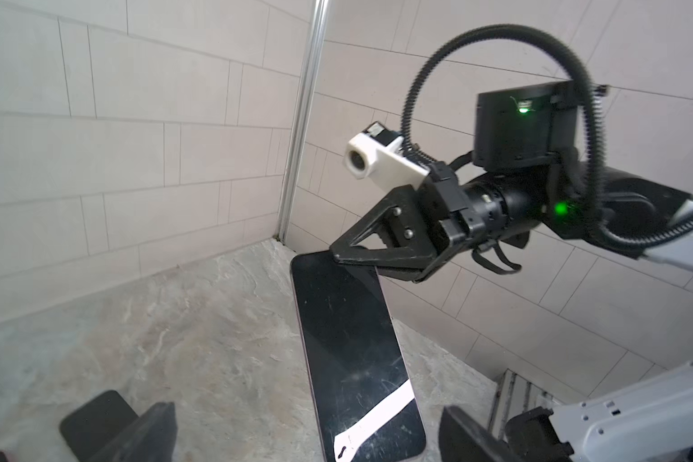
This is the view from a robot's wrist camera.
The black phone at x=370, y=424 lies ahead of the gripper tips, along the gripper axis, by 6.6 cm.
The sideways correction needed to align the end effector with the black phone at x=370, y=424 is 4.4 cm to the right.
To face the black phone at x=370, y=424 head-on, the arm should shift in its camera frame down.
